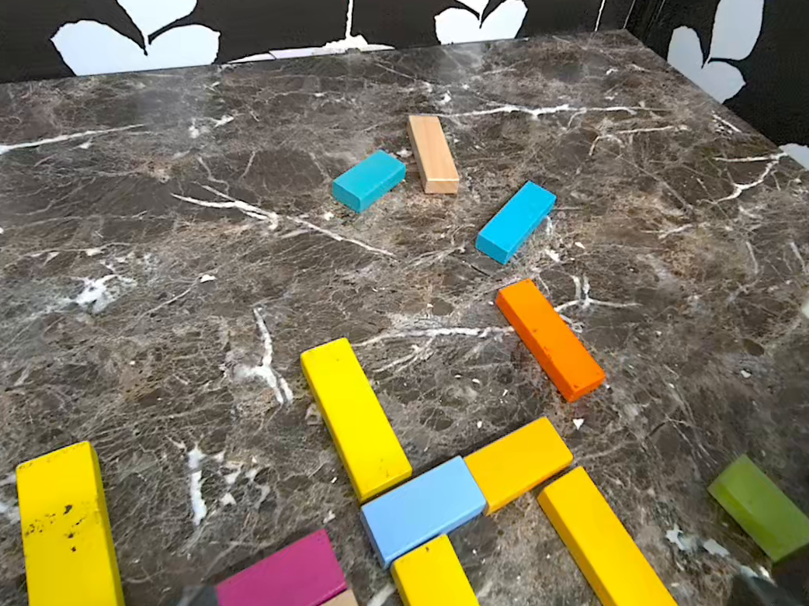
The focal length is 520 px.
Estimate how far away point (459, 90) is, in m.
0.57
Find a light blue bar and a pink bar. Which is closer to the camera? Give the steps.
Light blue bar: at (429, 505), depth ≈ 27.1 cm
Pink bar: at (295, 580), depth ≈ 23.8 cm
Depths: 23.8 < 27.1
Closer: pink bar
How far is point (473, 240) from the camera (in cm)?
42.5
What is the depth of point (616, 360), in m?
0.38
